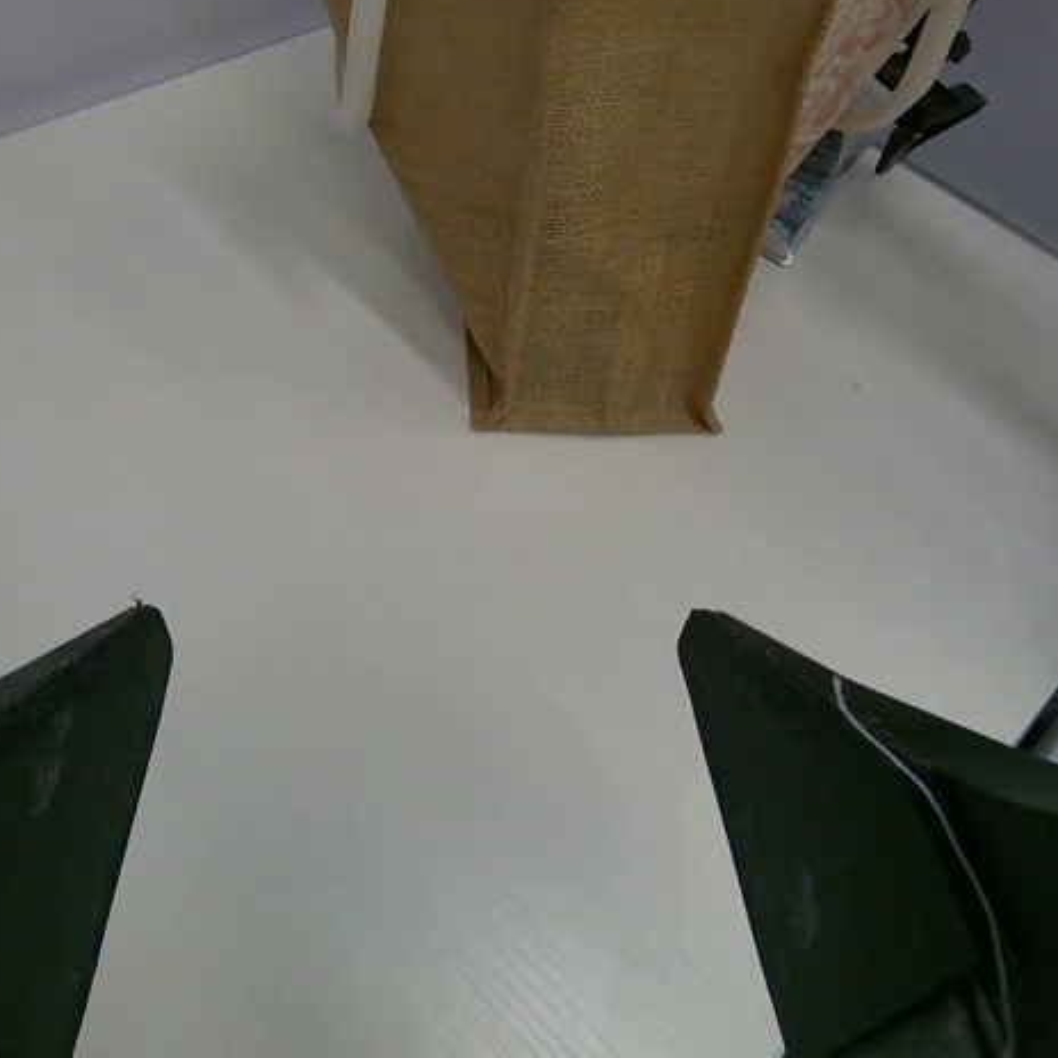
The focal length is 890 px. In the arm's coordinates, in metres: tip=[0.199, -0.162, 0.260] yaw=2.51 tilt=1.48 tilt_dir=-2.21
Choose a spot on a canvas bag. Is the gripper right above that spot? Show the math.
Canvas bag: at (582, 121)
Going straight down, the gripper lands at: (377, 925)
Error right in the picture ~ 0.068 m
Error up in the picture ~ 0.294 m
Picture right, in the arm's axes = (cos(yaw), sin(yaw)) = (cos(2.51), sin(2.51)) = (-0.807, 0.590)
Picture up, in the arm's axes = (-sin(yaw), cos(yaw)) = (-0.590, -0.807)
Move = error right * picture right + error up * picture up = 0.068 * (-0.807, 0.590) + 0.294 * (-0.590, -0.807) = (-0.228, -0.197) m
Goal = tip + move = (0.199, -0.162) + (-0.228, -0.197) = (-0.029, -0.359) m
Distance to move = sqrt((-0.228)**2 + (-0.197)**2) = 0.301 m
Lined up (within 0.02 m)? 0.301 >= 0.02, so no
